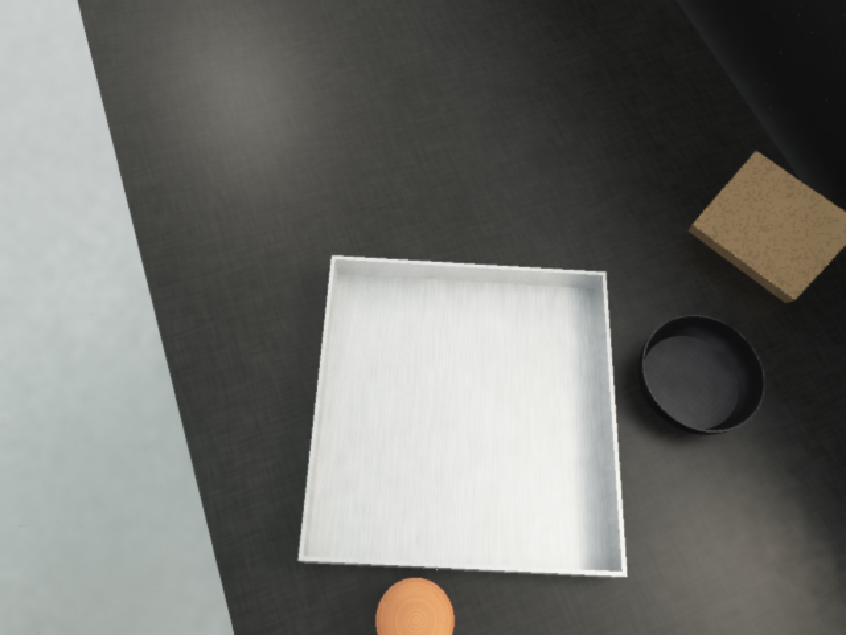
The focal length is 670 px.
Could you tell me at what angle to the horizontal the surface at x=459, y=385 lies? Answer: 0°
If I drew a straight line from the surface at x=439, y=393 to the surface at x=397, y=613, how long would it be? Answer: 216 mm
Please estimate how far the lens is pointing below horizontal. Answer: 67°
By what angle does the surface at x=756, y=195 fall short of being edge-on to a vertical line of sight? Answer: 63°
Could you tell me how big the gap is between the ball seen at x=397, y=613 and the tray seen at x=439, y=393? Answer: 10 mm
